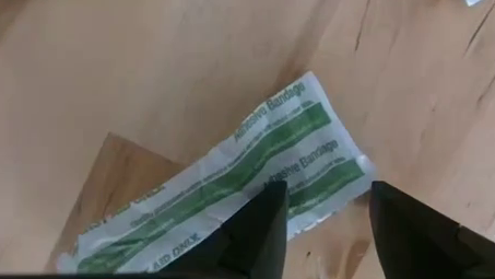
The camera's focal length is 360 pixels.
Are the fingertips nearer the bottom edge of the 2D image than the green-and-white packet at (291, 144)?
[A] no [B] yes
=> [B]
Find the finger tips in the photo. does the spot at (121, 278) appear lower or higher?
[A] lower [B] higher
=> [A]
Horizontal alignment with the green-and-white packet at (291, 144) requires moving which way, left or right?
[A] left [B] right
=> [A]
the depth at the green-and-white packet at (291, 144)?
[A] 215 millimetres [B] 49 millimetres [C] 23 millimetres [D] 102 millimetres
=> [D]
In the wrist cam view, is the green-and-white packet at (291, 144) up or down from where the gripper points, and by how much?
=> 17 millimetres up
